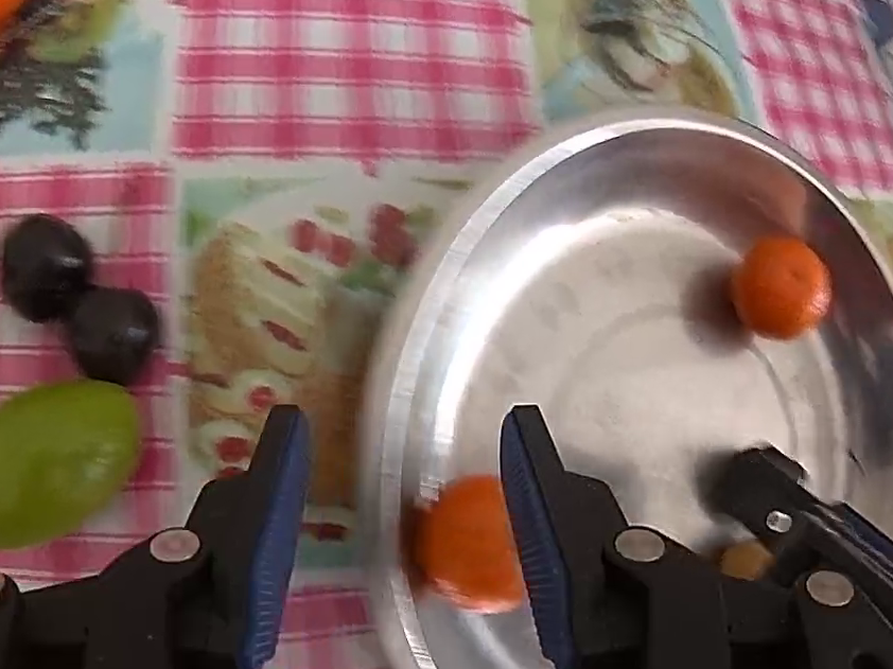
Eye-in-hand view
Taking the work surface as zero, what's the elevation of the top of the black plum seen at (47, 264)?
approximately 0.020 m
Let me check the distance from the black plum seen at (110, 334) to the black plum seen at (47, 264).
approximately 0.025 m
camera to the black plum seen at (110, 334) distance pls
approximately 0.154 m
